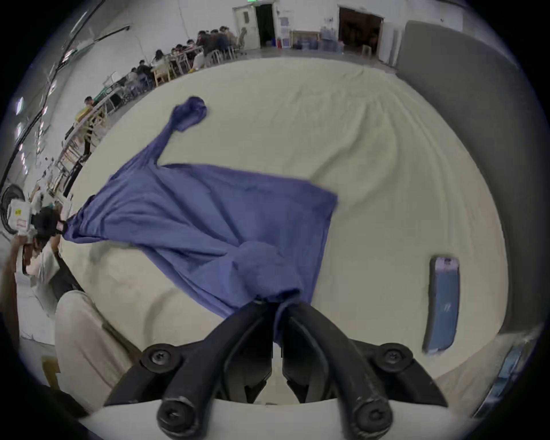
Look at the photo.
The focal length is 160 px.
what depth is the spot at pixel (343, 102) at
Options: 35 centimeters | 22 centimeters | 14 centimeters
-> 35 centimeters
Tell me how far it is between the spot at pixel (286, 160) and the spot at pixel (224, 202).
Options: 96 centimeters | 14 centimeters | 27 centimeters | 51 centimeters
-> 14 centimeters
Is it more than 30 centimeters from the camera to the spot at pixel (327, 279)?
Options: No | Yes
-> No
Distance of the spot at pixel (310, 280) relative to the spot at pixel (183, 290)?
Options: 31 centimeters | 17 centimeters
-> 17 centimeters
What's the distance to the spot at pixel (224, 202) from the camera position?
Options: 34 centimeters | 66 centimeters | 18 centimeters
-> 18 centimeters
